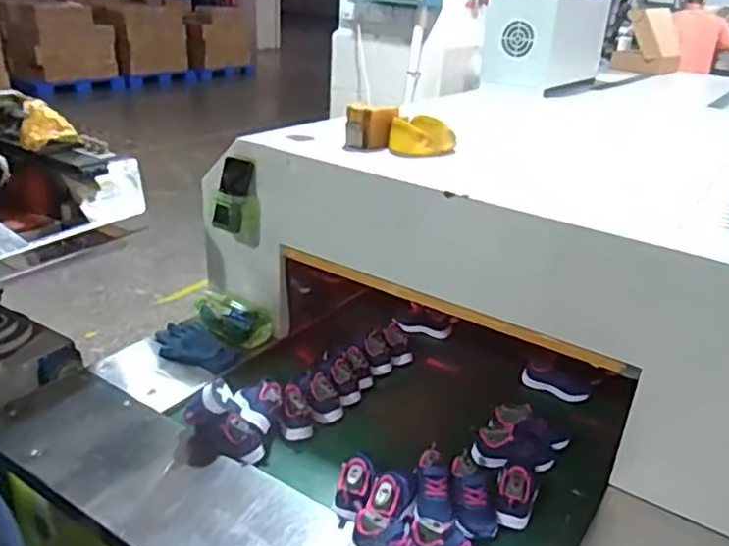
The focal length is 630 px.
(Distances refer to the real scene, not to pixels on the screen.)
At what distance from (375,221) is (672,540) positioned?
0.814 meters

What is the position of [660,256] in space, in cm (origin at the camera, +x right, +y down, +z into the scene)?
(49.0, -2.8, 102.9)

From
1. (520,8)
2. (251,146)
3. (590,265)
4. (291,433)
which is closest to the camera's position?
(590,265)

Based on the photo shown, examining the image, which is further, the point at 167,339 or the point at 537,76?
the point at 537,76

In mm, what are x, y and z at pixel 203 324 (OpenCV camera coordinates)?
(-391, 127, 1541)

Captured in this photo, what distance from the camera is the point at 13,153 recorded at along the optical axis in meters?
1.307

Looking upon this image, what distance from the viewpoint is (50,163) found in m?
1.346

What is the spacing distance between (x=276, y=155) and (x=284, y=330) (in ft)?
1.442

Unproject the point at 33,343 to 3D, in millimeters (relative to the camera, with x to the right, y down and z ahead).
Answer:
(-794, 170, 1531)

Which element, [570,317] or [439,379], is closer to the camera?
[570,317]

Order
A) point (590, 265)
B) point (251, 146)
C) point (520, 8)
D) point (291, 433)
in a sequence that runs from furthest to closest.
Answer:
point (520, 8)
point (251, 146)
point (291, 433)
point (590, 265)

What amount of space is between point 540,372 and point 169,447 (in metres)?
0.856

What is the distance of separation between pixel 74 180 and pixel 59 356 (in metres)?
0.439

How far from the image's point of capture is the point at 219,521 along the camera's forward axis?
100.6 centimetres

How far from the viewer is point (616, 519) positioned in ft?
3.533

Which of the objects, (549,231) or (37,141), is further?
(37,141)

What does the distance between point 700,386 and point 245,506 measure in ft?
2.579

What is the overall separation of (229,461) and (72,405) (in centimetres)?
36.6

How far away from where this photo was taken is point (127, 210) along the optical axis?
4.298 feet

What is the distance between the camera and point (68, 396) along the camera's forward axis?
4.261ft

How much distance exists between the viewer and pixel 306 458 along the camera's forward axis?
1.194m

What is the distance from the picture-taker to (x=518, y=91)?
225.7cm

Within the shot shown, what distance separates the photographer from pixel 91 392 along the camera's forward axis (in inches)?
51.59
